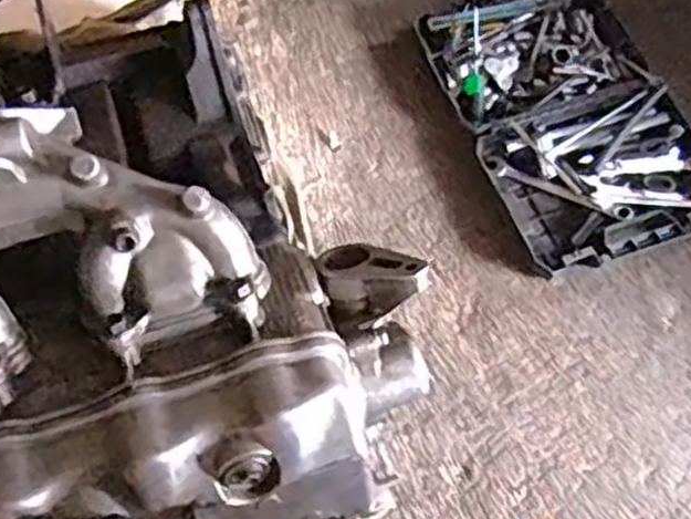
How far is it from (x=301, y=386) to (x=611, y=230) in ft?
3.82

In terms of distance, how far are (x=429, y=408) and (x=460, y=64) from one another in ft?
2.25

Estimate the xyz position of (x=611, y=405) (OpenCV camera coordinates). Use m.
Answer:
(0.456, 0.250, 1.421)

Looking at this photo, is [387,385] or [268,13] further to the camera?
[268,13]

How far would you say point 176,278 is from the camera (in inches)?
19.55

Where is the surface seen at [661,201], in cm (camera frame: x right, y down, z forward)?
(58.3, -10.6, 151.9)

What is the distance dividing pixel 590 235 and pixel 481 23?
49.6cm

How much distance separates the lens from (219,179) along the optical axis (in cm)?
59.3

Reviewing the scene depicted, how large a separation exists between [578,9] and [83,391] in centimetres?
149.4

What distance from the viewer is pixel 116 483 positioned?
1.496 ft

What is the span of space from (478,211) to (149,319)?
1.14m

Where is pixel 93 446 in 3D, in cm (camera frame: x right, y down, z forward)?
(-13.3, 9.9, 45.8)

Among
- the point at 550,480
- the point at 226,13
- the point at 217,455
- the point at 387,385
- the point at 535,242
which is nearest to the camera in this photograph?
the point at 217,455

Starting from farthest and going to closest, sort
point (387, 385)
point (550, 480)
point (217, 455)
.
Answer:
point (550, 480)
point (387, 385)
point (217, 455)

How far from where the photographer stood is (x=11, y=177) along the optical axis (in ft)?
1.56

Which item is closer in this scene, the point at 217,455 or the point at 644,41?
the point at 217,455

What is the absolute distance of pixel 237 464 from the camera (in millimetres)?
464

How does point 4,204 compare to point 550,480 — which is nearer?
point 4,204

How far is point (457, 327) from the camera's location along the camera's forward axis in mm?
1483

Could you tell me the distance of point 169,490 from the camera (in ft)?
1.50

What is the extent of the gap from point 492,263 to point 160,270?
110.0 cm

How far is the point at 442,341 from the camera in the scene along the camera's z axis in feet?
4.84

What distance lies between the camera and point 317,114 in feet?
5.50
